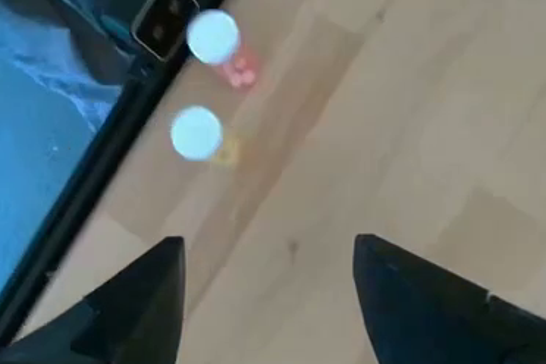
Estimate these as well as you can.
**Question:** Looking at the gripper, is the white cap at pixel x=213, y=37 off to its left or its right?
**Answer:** Confirmed: left.

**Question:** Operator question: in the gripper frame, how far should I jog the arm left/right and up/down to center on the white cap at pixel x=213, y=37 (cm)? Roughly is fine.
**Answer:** The gripper should go 2 centimetres left and 4 centimetres up.

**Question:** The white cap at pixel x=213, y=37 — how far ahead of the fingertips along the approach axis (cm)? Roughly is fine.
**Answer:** Still 16 centimetres.

